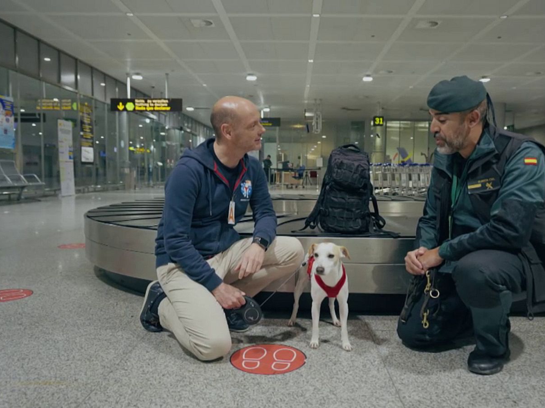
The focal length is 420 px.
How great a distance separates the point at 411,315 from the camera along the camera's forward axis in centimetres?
215

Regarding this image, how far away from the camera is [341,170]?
289 cm

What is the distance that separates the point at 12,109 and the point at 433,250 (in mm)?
12532

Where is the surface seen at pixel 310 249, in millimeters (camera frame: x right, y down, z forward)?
(202, 239, 2214)

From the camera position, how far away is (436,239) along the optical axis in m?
2.19

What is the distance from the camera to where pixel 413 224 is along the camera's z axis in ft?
12.8

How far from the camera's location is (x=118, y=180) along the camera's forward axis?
1863 centimetres

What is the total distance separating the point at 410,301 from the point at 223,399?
106 centimetres

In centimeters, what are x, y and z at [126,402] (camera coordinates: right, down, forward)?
(-55, 75, 162)

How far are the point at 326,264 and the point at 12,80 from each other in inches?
487

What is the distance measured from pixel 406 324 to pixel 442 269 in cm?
34

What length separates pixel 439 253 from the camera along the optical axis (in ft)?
6.48

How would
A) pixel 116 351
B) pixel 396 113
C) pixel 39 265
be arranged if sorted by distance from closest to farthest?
pixel 116 351 → pixel 39 265 → pixel 396 113

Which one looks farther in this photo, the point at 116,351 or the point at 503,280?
the point at 116,351

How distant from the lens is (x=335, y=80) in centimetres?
1495

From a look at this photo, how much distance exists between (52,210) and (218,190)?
26.8ft

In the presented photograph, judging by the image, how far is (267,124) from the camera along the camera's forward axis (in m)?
19.5

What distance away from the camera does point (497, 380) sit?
5.84ft

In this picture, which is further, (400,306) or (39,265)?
(39,265)

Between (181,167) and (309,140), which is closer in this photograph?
(181,167)

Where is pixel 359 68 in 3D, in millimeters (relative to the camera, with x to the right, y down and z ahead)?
(2716, -4223, 13115)

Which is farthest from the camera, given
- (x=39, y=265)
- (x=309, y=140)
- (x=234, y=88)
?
(x=309, y=140)

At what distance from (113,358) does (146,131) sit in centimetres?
2080
